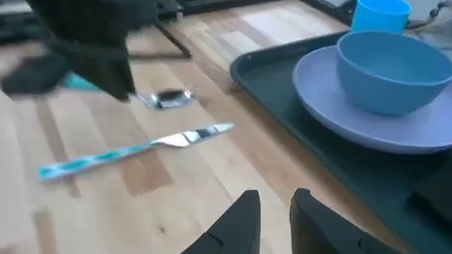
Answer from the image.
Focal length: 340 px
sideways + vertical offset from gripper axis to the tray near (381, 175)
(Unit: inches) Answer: right 6 inches and down 4 inches
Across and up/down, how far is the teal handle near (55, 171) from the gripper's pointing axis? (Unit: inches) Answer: left 8 inches and down 4 inches
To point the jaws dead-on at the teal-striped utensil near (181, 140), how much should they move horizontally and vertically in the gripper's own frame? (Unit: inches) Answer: left 3 inches and down 3 inches
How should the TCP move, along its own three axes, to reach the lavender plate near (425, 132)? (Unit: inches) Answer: right 9 inches, down 3 inches and forward 12 inches
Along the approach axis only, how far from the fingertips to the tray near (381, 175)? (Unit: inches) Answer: around 10 inches
